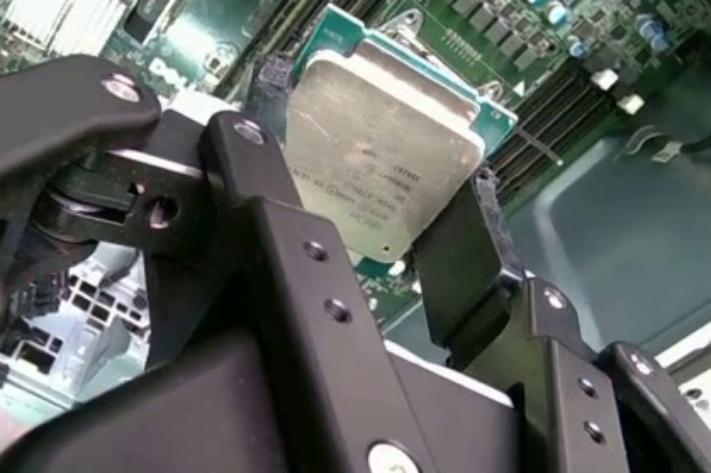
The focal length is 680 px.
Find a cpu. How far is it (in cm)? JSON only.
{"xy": [389, 139], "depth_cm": 14.2}
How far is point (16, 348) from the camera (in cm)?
36.5
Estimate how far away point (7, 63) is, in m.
0.334
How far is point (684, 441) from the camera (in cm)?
10.9
